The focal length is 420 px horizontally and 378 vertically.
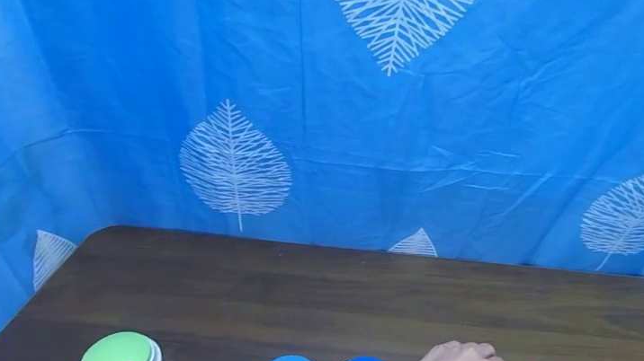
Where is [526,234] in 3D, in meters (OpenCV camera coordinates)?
(0.331, 0.098, 0.654)

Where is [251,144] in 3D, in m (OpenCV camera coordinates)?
(-0.096, -0.056, 0.596)

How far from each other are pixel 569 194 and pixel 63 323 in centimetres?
72.6

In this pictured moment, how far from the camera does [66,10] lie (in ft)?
1.662

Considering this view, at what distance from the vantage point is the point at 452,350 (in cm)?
46.4

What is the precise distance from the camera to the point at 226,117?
571 mm

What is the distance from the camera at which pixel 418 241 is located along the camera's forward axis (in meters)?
0.698

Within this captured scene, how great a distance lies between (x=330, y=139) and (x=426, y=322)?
312 mm

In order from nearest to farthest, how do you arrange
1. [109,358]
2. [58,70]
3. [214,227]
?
[109,358], [58,70], [214,227]

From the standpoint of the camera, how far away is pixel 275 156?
0.607 m

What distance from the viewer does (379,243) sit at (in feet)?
2.348

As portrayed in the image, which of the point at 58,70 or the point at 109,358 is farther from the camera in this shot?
the point at 58,70

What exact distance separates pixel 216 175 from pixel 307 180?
133 millimetres

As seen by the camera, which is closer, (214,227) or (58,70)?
(58,70)

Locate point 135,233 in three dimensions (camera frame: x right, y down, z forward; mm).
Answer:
(-309, 99, 741)

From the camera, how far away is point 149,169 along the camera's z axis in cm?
65.1

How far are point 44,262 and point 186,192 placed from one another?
0.697 feet

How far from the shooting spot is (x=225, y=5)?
0.472 metres

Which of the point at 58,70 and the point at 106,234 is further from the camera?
the point at 106,234

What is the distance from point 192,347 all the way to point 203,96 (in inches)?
13.98

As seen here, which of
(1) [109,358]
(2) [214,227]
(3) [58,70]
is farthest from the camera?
(2) [214,227]

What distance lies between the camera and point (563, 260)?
2.266 feet

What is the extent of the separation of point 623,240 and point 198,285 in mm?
672
